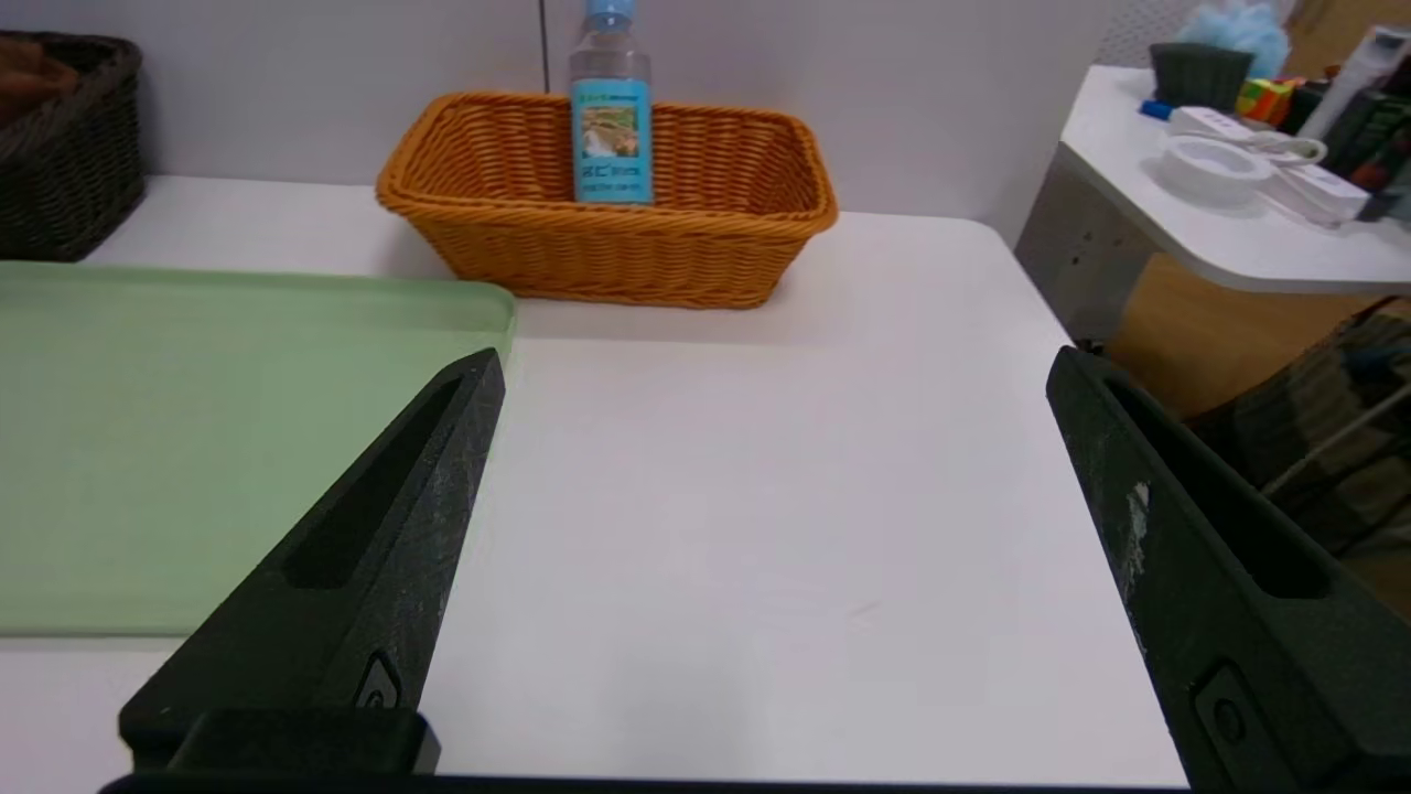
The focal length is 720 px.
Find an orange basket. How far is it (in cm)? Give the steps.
Position in the image: (698, 251)
Edge pixels: (377, 185), (836, 216)
Size in the image = √((836 − 377)² + (216 − 185)²) = 460 px
Actual size ≈ 28.7 cm
Distance = focal length × actual size / size in the image = 720 × 28.7 / 460 = 44.9 cm
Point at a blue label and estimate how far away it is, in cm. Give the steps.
Position in the image: (610, 100)
Edge pixels: (574, 142), (651, 140)
Size in the image = √((651 − 574)² + (142 − 140)²) = 77 px
Actual size ≈ 5.4 cm
Distance = focal length × actual size / size in the image = 720 × 5.4 / 77 = 50.5 cm
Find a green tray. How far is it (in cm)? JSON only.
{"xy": [203, 387], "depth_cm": 41.5}
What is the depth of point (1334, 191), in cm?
70.8
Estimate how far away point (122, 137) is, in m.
0.52
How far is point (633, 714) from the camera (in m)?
0.30
